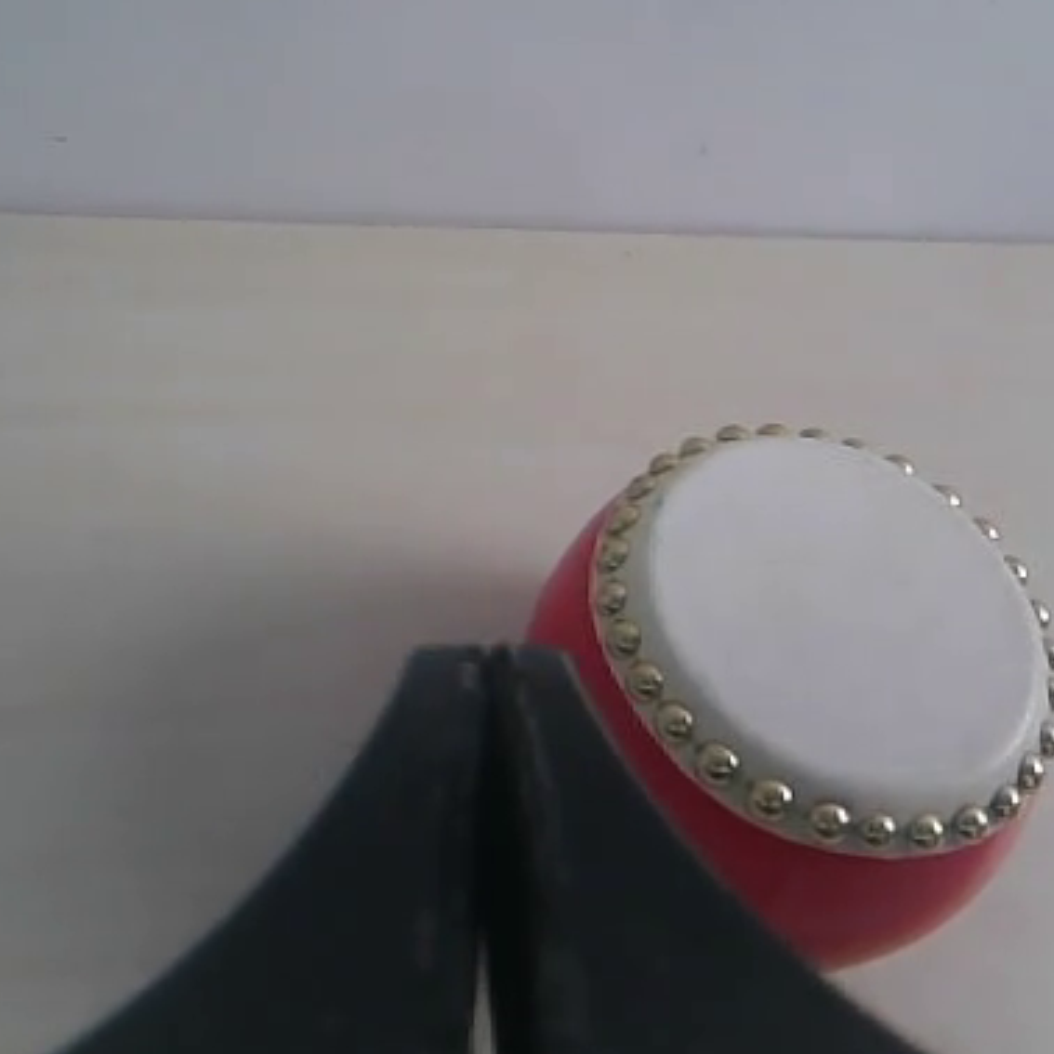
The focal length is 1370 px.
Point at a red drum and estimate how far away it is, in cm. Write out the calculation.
Position in the image: (815, 653)
Edges: (635, 480), (1006, 851)
Apparent size = sqrt((1006 - 635)^2 + (851 - 480)^2) = 525 px
Physical size ≈ 12.9 cm
Distance from the camera = focal length * physical size / apparent size = 1370 * 12.9 / 525 = 33.7 cm
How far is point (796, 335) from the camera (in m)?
0.58
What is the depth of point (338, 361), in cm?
52.5
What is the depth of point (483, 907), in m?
0.10
